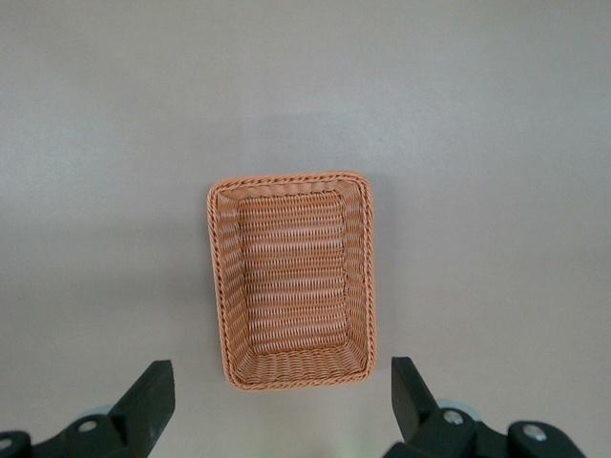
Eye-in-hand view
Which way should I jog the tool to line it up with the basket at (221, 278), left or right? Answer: My answer: left.
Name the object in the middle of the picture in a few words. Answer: An empty woven basket
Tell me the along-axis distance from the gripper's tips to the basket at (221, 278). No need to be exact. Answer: 399 mm or so.
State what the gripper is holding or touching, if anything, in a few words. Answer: Nothing
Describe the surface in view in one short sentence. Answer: It is a plain, smooth, light grey surface.
